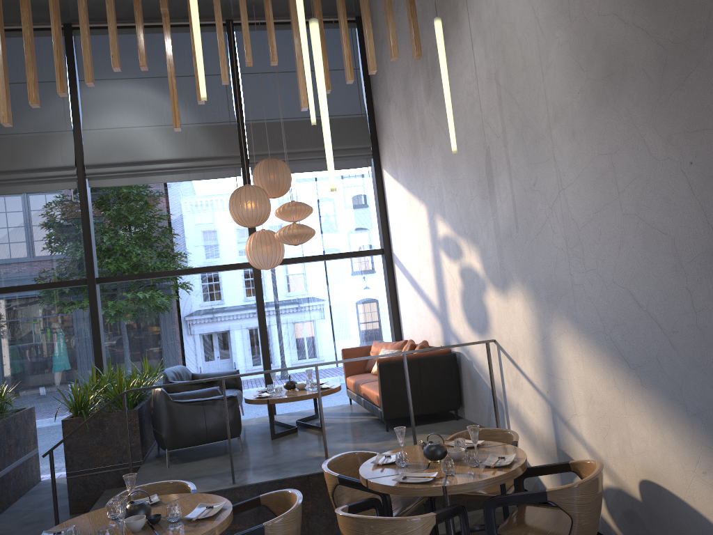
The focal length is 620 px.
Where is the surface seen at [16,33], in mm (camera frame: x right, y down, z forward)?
(-4347, -2986, 7892)

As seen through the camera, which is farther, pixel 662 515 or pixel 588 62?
pixel 588 62

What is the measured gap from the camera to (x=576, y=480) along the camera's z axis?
4318 mm

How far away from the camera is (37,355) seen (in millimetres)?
7790

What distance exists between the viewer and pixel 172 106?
17.8 feet

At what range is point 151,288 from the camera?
8.11 m

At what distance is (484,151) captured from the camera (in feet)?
17.2

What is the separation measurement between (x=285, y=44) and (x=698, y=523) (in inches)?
295

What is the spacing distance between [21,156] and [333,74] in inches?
165

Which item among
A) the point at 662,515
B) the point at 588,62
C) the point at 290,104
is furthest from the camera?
the point at 290,104

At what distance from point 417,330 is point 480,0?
4.04 metres

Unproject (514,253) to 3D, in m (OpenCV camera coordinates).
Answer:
(1.25, -0.11, 4.90)

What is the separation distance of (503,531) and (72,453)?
4275 millimetres

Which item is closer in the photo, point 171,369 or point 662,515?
point 662,515

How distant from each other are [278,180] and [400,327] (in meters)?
2.74

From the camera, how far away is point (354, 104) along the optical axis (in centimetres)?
867

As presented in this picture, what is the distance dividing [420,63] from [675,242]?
4144mm

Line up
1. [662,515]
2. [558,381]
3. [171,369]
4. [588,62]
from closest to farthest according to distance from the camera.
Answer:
[662,515] → [588,62] → [558,381] → [171,369]

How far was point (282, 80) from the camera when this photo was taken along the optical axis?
8505mm

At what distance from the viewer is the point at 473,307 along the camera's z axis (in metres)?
5.84

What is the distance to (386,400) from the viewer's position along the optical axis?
6.16m

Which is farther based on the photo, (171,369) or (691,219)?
(171,369)

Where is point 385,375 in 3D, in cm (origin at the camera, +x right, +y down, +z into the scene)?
(29, 107, 615)
